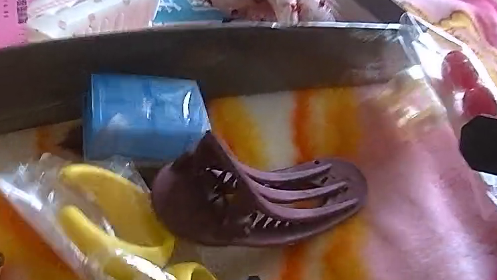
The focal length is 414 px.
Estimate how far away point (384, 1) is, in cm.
22.6
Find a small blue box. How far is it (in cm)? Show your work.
Pixel: (141, 119)
Edges: (83, 115), (209, 124)
Apparent span = sqrt((209 - 83)**2 + (124 - 115)**2) = 126 px
True span ~ 4.4 cm
Depth = focal length * true span / apparent span = 414 * 4.4 / 126 = 14.5 cm
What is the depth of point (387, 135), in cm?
19.8
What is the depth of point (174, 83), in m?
0.148
